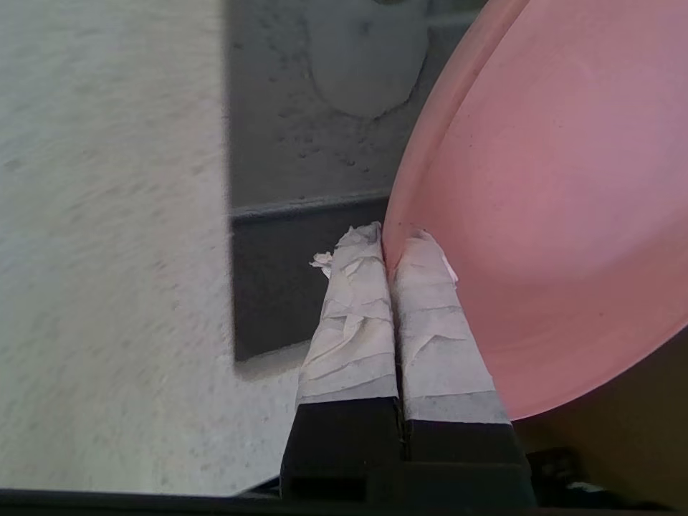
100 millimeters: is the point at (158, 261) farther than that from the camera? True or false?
True

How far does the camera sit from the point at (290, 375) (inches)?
The depth is 11.9 inches.

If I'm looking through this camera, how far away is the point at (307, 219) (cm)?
Its depth is about 51.2 centimeters.

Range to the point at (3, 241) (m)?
Its depth is about 0.182 meters.

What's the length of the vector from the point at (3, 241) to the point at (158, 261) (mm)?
Just about 62 millimeters.

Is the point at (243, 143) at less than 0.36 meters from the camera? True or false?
False

